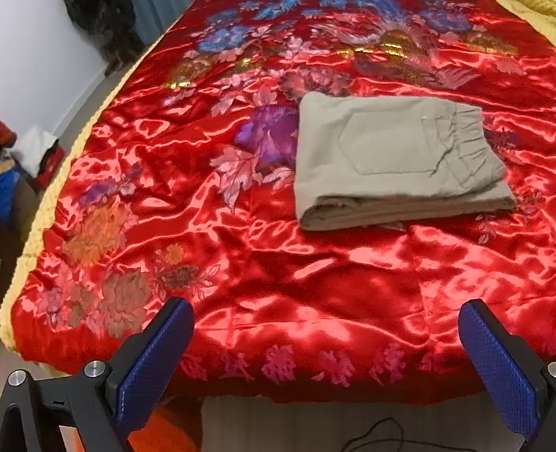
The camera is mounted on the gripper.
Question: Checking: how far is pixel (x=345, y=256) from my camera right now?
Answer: 35.7 cm.

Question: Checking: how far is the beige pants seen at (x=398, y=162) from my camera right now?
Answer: 39.0 cm.

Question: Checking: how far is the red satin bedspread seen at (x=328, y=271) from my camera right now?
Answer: 34.9 cm.

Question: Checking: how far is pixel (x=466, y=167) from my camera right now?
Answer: 36.1 cm.

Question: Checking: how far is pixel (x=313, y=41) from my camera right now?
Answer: 67.9 cm.

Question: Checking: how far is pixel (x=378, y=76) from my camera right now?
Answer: 55.2 cm.

